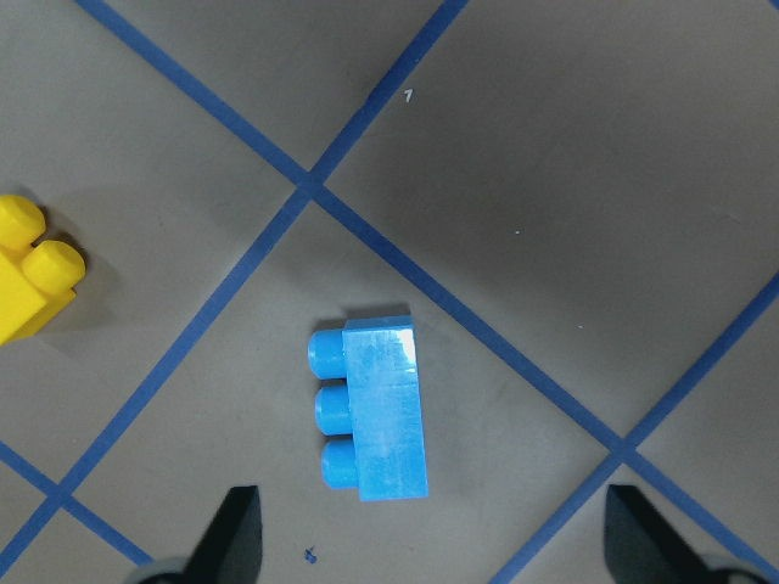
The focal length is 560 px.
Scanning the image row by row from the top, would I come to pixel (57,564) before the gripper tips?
No.

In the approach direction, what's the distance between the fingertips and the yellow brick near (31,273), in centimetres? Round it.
14 centimetres.

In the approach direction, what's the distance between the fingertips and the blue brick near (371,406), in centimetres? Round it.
14 centimetres.

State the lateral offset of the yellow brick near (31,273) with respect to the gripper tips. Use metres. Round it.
Left by 0.20 metres.

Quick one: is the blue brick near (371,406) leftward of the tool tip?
Yes.

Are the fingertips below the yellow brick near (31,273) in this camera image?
Yes.

